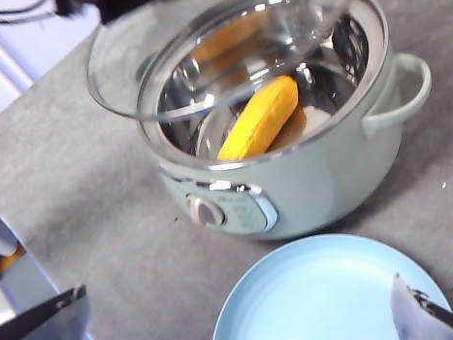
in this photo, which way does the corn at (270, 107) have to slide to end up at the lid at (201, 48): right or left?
Left
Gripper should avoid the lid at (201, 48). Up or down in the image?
Down
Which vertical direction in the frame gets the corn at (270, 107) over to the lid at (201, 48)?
Up
